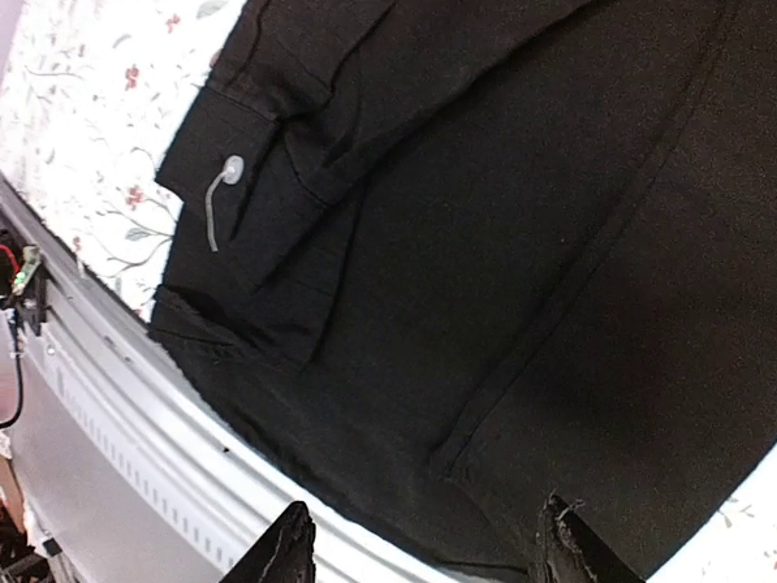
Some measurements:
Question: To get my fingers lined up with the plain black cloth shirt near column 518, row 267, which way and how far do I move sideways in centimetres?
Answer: 3.0 centimeters to the right

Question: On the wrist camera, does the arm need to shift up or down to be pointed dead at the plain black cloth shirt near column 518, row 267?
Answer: up

